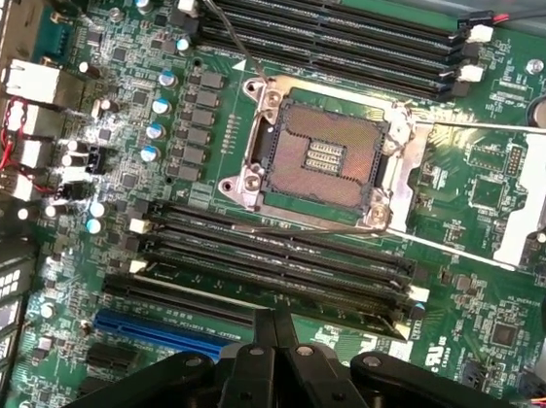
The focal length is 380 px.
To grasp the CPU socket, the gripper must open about 5.8 cm.
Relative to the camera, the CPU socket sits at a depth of 21.0 cm.
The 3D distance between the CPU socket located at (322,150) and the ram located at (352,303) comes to 8.7 cm.
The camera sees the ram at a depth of 21.2 cm.
